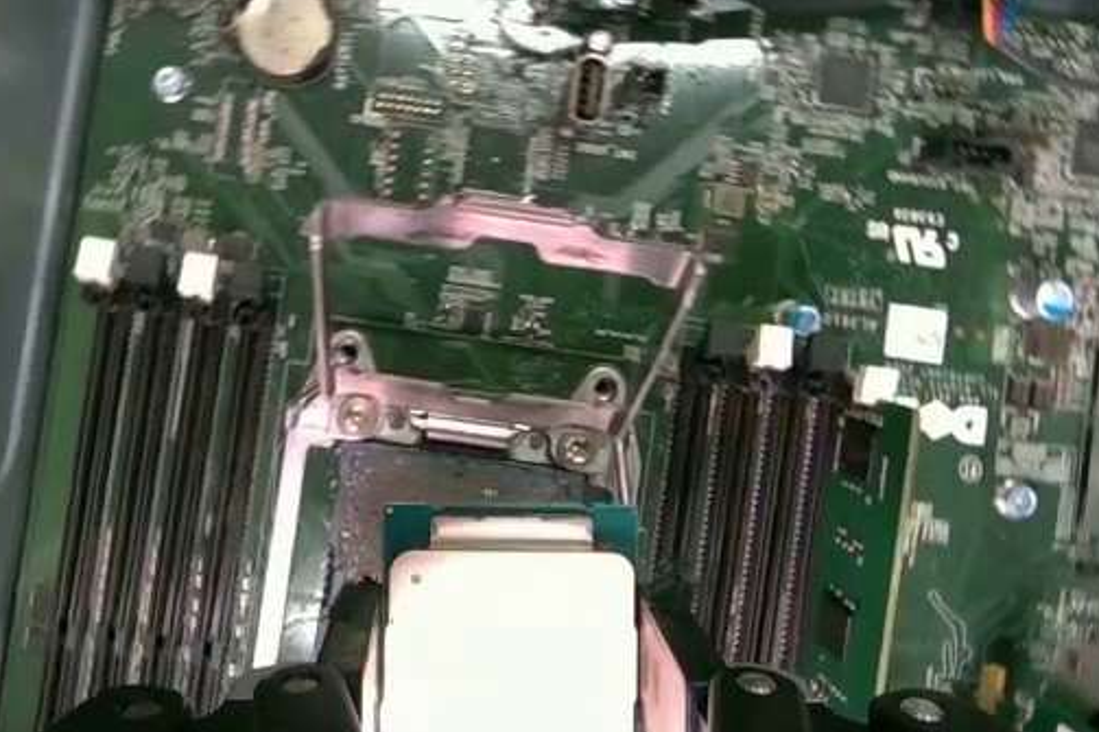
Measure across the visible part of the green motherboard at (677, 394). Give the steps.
Real size ≈ 22.6 cm
Opposite edges: (61, 318), (1086, 446)
Size in pixels = √((1086 − 61)² + (446 − 318)²) = 1033 px
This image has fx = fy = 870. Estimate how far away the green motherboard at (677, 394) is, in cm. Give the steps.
Depth = focal length × real size ÷ size in pixels = 870 × 22.6 ÷ 1033 = 19.0 cm
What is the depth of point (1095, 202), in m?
0.191
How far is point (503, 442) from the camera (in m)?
0.181
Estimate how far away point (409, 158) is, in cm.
19.0
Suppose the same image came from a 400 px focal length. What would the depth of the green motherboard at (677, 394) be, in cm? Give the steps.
Depth = focal length × real size ÷ size in pixels = 400 × 22.6 ÷ 1033 = 8.8 cm
